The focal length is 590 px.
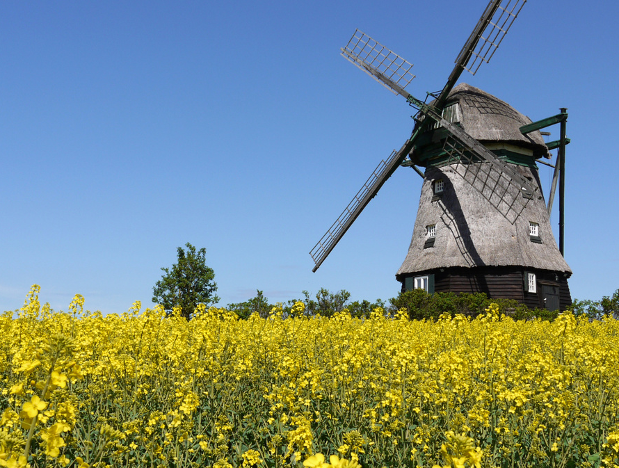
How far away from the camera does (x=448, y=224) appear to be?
3334 centimetres

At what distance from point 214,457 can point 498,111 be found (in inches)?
1294

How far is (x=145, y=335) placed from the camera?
8.78 m

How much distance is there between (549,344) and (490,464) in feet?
24.7

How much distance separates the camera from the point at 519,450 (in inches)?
247

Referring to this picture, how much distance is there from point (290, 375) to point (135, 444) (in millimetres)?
2502

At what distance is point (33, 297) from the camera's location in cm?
1111

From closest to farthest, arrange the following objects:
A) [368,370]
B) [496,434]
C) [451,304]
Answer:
1. [496,434]
2. [368,370]
3. [451,304]

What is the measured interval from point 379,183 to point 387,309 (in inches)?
382

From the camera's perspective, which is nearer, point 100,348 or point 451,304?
point 100,348

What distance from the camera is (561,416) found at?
20.0ft

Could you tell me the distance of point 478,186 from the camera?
3312cm

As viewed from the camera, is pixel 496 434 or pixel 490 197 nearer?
pixel 496 434

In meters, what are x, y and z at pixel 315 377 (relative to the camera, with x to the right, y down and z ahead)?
(0.06, 1.62, 6.62)

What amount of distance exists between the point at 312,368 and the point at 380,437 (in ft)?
5.31

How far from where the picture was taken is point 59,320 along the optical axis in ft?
34.0

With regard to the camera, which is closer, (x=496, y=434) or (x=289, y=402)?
(x=289, y=402)

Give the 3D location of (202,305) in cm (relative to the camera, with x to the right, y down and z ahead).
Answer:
(-202, 135, 1088)

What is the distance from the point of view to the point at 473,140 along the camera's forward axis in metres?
32.1

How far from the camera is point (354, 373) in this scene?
810 cm

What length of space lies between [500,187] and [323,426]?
27.9m

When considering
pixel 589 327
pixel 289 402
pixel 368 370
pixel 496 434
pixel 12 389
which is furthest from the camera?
pixel 589 327

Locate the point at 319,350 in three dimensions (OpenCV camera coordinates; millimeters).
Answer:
(163, 2017, 10139)
